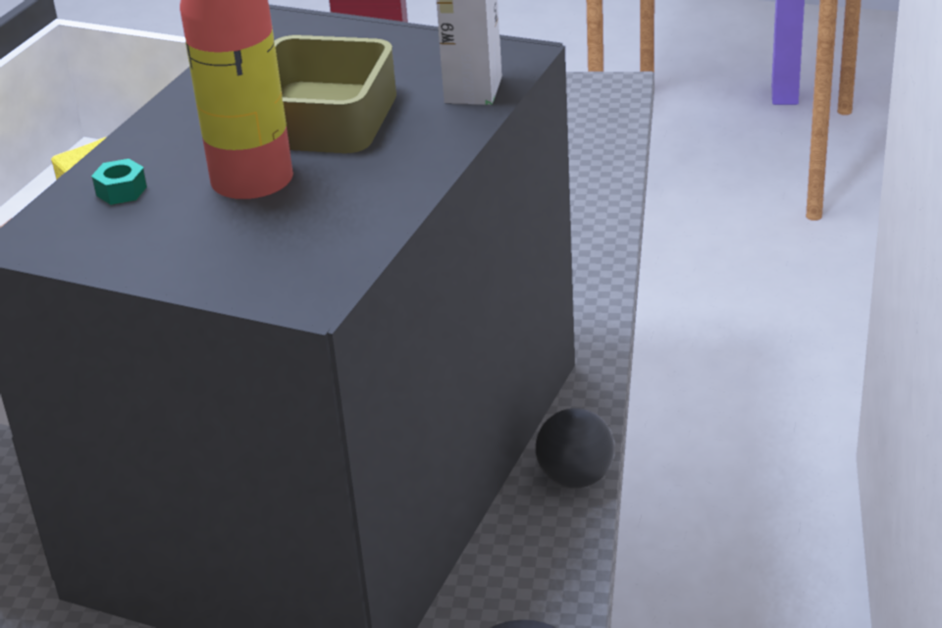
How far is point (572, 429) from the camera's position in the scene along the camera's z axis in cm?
135.5

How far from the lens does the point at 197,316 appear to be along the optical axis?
107.1 cm

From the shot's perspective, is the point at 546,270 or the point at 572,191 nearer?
the point at 546,270

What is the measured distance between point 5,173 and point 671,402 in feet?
3.985

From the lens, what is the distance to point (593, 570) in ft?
4.302

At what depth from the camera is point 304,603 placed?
1197 mm

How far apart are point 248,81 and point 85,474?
1.042 feet

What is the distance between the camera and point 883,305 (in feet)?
6.586

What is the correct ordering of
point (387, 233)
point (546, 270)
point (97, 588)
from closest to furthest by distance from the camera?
point (387, 233)
point (97, 588)
point (546, 270)

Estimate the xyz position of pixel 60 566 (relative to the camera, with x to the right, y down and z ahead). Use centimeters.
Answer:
(-32.1, 19.8, 129.5)

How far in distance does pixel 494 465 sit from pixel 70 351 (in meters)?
0.386

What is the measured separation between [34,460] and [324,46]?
1.263 feet

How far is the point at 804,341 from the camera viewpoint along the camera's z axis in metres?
2.542

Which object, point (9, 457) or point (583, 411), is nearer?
point (583, 411)

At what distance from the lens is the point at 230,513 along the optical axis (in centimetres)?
117.3

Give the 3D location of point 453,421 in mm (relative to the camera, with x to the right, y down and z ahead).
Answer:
(-13, 82, 1264)

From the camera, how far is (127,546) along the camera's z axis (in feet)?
4.082
